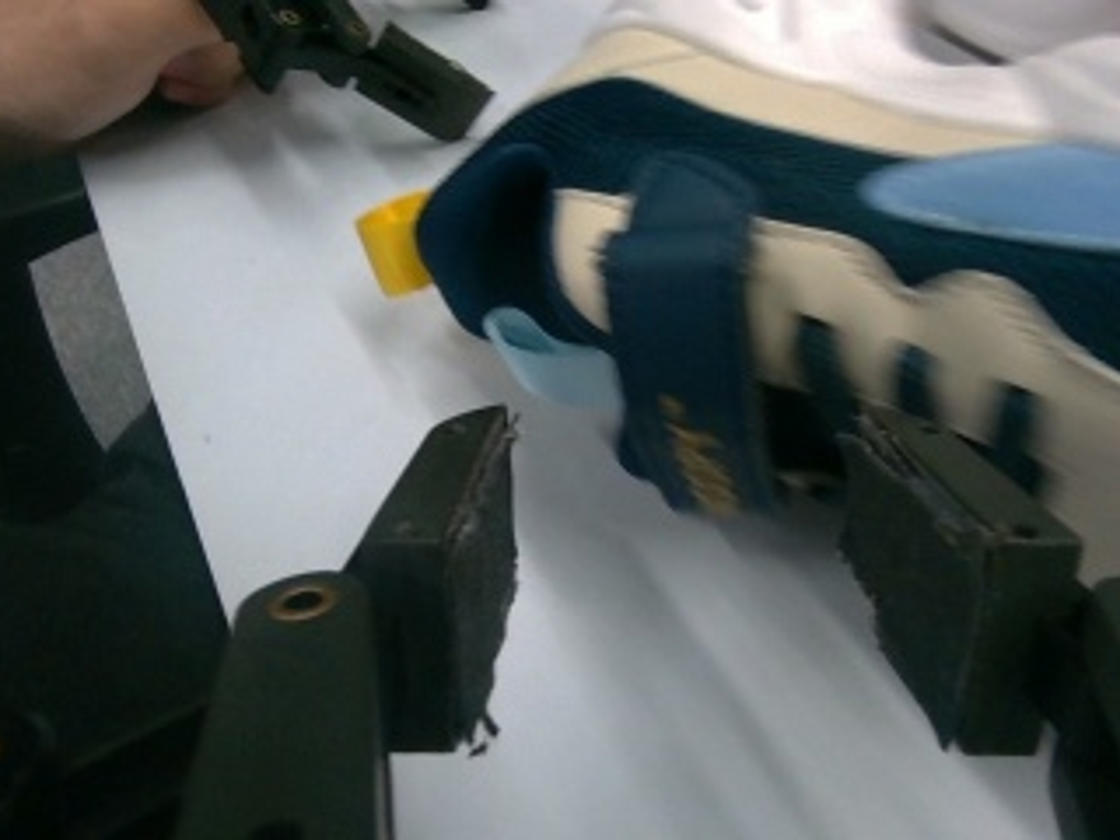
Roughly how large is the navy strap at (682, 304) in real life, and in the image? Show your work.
True size ≈ 6.8 cm
Edge pixels: (673, 151), (696, 508)
Size in the image = √((696 − 673)² + (508 − 151)²) = 358 px
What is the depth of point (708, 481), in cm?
14.5
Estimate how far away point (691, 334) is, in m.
0.13
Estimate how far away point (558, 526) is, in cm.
17.4
